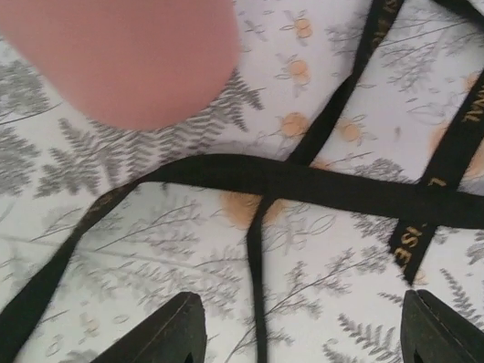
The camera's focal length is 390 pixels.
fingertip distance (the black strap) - 7.1 in
